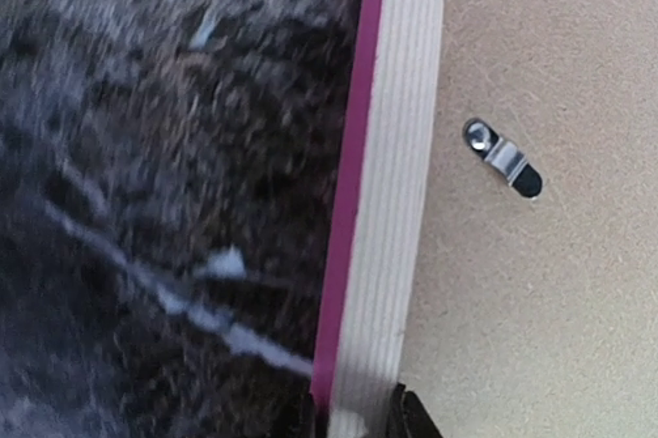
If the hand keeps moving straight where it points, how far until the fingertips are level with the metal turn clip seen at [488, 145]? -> About 4.4 centimeters along the axis.
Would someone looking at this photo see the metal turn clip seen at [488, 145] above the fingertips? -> Yes.
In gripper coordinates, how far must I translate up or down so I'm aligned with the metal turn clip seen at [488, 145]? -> It's 4.8 centimeters up in the gripper's frame.
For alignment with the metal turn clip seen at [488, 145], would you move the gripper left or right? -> Right, that's it.
